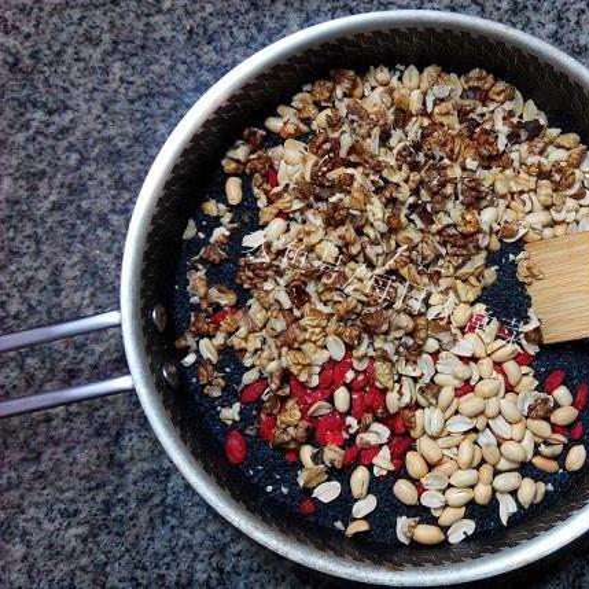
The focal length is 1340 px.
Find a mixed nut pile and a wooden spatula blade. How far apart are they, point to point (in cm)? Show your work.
Mixed nut pile: at (394, 293), depth ≈ 72.5 cm
Wooden spatula blade: at (575, 286), depth ≈ 72.1 cm
Difference in the image plane ≈ 9.7 cm
Depth difference = 72.5 - 72.1 = 0.4 cm
Total distance = sqrt(difference in the image plane^2 + depth difference^2) = sqrt(9.7^2 + 0.4^2) = 9.7 cm
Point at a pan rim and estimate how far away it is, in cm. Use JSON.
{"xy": [224, 496], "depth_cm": 69.5}
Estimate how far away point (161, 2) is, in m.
0.778
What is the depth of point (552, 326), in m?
0.733
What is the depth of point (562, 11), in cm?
78.7
